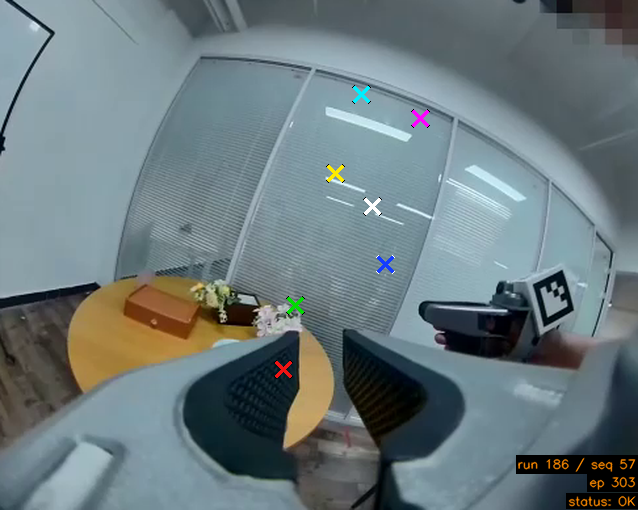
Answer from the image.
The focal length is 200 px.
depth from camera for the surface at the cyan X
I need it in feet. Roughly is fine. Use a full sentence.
The depth of the surface at the cyan X is 4 ft.
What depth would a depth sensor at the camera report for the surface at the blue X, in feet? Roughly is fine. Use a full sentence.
Relative to the camera, the surface at the blue X sits at a depth of 4 ft.
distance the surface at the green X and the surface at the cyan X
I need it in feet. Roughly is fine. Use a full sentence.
The surface at the cyan X lies at a distance from the surface at the green X of about 5 ft.
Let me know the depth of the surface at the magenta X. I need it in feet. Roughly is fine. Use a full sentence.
The camera is separated from the surface at the magenta X by 4 ft.
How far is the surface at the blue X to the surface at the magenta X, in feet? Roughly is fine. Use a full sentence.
Between the surface at the blue X and the surface at the magenta X, the distance is 4 ft.
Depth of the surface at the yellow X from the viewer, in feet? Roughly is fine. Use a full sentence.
The distance between the lens and the surface at the yellow X is 4 ft.
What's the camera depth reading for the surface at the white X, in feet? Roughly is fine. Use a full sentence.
The distance between the lens and the surface at the white X is 4 ft.
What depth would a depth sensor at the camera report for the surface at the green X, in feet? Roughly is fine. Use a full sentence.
The z-distance from the camera to the surface at the green X is 4 ft.
